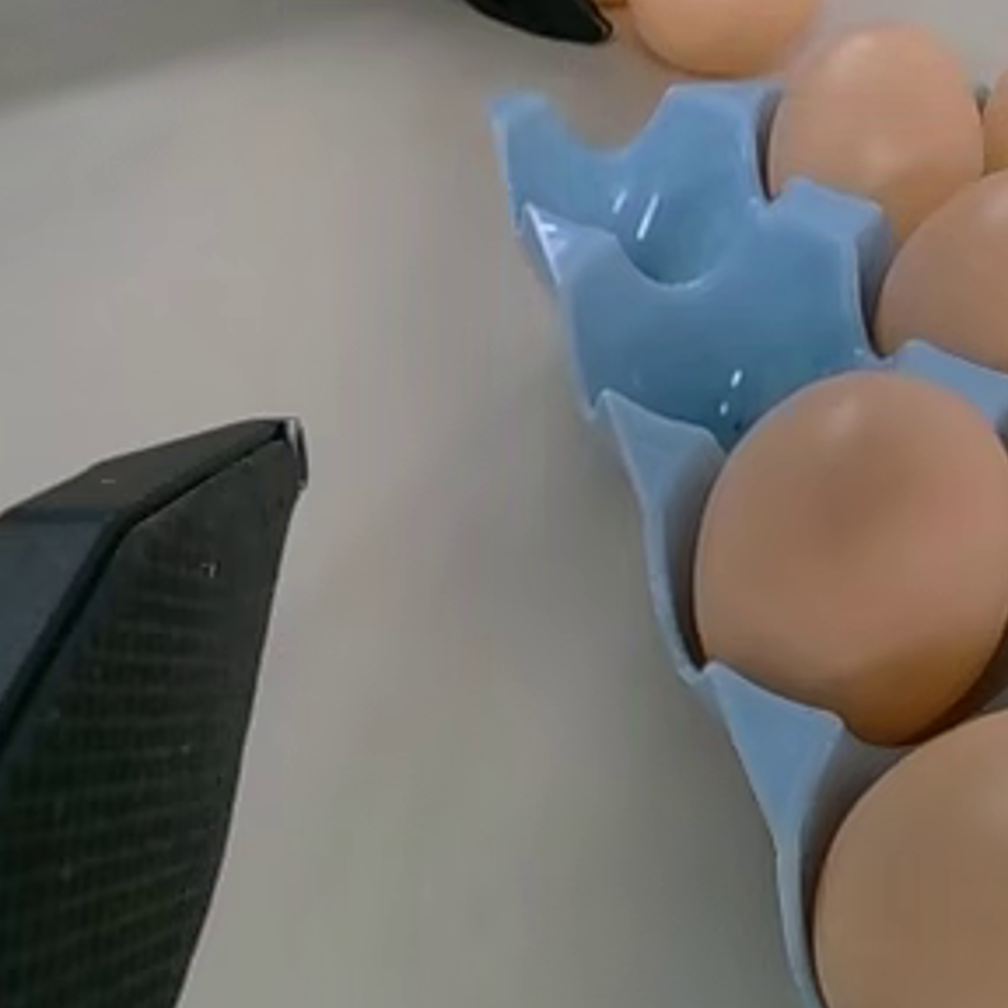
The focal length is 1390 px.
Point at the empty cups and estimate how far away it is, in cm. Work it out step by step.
Location: (663, 246)
Edge pixels: (543, 274), (885, 252)
Size in pixels = sqrt((885 - 543)^2 + (274 - 252)^2) = 343 px
Actual size ≈ 6.2 cm
Distance = focal length * actual size / size in pixels = 1390 * 6.2 / 343 = 25.1 cm
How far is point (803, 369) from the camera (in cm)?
24.0
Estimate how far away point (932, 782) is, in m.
0.150
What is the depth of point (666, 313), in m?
0.243
